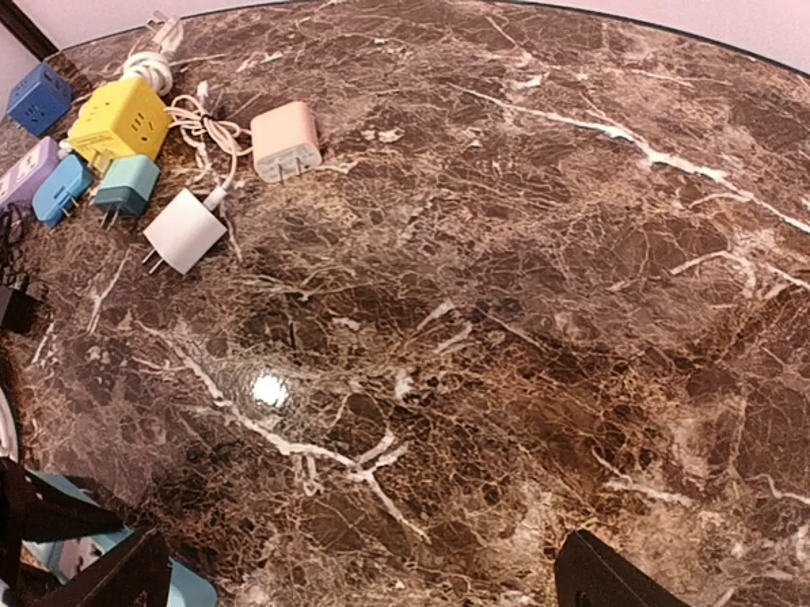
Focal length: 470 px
Measured at the fingertips, my distance to the white charger at 183,231 is 24.0 cm.
With respect to the gripper tips, the lateral displacement of the yellow cube adapter at 124,121 is 18.5 cm to the left.
In the gripper's frame, the yellow cube adapter at 124,121 sits relative to its pointing line, up or down, at 10.0 cm up.
